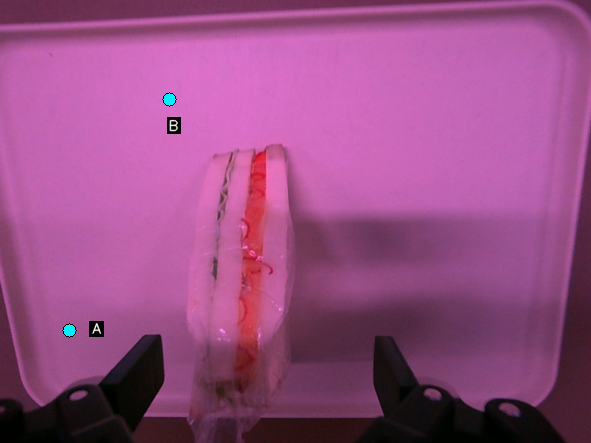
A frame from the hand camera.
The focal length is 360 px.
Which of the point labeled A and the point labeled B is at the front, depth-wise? the point labeled B
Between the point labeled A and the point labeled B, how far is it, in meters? ~0.183 m
